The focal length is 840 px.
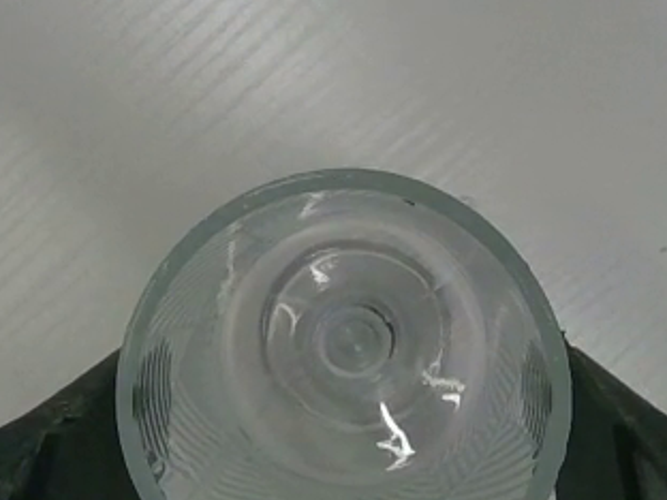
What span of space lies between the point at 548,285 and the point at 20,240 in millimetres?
149

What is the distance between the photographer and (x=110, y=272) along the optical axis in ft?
0.786

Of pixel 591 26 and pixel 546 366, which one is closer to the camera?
pixel 546 366

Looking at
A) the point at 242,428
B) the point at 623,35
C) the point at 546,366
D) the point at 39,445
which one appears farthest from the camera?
the point at 623,35

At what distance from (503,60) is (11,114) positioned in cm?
14.0

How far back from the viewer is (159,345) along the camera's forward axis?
13.2 centimetres

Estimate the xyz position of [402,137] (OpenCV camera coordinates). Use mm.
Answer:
(20, -32, 237)

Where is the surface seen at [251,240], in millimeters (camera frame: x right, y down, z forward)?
(-13, -2, 139)

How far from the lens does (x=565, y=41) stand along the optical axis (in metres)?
0.235

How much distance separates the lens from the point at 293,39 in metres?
0.239

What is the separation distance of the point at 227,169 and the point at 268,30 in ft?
0.134

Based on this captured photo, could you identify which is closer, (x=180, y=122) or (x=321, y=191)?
(x=321, y=191)

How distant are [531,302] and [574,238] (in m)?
0.108

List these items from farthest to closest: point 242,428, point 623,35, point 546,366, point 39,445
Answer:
1. point 623,35
2. point 242,428
3. point 546,366
4. point 39,445

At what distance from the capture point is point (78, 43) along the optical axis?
0.241 m

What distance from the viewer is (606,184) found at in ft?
0.767

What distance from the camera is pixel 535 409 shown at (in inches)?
5.14

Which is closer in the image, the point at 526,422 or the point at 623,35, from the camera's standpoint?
the point at 526,422

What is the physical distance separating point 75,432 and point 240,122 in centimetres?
14.1

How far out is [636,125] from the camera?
0.234m

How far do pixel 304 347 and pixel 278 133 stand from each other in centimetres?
8.3

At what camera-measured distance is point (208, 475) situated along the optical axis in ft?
0.464

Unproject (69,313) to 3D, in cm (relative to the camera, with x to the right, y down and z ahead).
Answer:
(-7.4, 1.8, 24.0)
